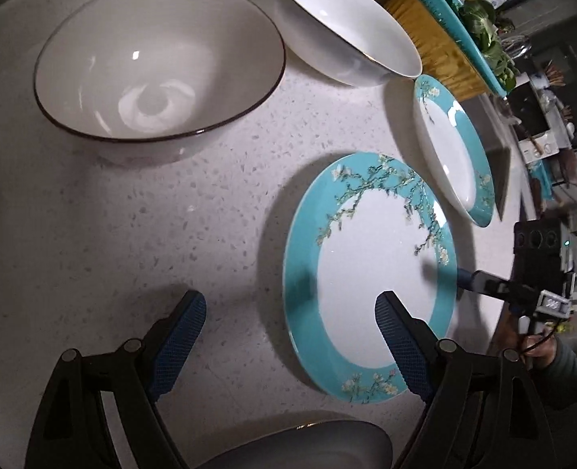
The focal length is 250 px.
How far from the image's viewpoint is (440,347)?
65mm

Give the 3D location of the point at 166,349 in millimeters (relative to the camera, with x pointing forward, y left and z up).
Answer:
(72, 42, -39)

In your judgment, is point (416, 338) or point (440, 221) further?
point (440, 221)

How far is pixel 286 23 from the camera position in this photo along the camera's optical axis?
12.9 cm

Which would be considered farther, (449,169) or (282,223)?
(449,169)

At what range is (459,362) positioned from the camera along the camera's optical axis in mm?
57

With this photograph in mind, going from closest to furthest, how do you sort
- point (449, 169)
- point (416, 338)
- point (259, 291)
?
point (416, 338)
point (259, 291)
point (449, 169)

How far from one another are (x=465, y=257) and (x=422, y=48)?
1.032 feet

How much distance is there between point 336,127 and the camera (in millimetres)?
179

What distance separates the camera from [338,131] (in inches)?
7.07

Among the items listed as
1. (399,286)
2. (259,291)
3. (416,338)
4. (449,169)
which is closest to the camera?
(416,338)

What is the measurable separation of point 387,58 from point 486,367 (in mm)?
272

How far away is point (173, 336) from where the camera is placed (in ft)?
0.258

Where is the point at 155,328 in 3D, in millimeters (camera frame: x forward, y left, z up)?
(78, 49, -35)

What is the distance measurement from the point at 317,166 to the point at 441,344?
13.2 cm

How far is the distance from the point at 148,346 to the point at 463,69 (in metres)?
0.439

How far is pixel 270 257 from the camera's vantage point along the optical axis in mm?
140

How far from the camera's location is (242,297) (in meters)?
0.129

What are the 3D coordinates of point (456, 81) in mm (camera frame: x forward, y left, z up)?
(255, -248, 225)

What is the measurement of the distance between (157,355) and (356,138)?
0.194m

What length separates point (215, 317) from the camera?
0.121 meters

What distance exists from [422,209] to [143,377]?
9.14 inches

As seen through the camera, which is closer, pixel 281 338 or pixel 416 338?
pixel 416 338
